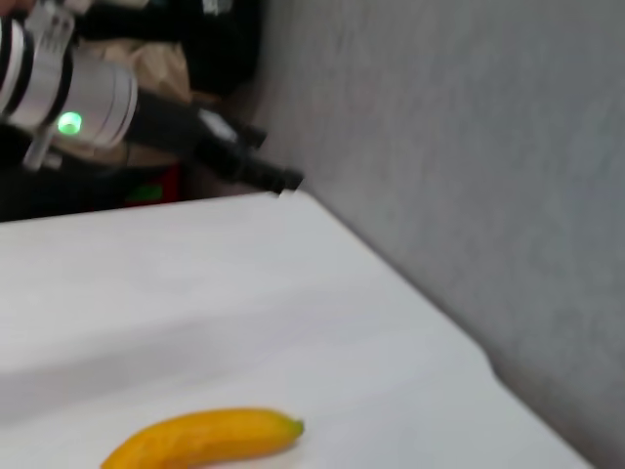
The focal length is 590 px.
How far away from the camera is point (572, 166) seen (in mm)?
581

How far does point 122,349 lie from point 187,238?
0.210 meters

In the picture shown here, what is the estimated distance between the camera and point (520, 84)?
2.023ft

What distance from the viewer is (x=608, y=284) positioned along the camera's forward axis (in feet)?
1.879

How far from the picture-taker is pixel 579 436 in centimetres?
63.0

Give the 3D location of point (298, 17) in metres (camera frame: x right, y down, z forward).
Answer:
(-0.033, -0.344, 0.936)

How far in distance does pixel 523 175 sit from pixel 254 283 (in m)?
0.325

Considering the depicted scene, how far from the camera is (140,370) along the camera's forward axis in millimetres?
550

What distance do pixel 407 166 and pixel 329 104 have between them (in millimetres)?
195

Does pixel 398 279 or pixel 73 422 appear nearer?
pixel 73 422

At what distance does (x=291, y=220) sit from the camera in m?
0.848

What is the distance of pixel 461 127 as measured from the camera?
27.17 inches

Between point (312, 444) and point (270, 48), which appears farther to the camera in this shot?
point (270, 48)

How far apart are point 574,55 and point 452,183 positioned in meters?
0.201

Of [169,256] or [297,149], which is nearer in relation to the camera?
[169,256]

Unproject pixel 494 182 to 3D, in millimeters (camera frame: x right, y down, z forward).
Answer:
(196, -60, 662)

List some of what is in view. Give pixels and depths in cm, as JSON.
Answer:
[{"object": "banana", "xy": [206, 438], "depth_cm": 46.5}]

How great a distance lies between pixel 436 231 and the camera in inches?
29.55
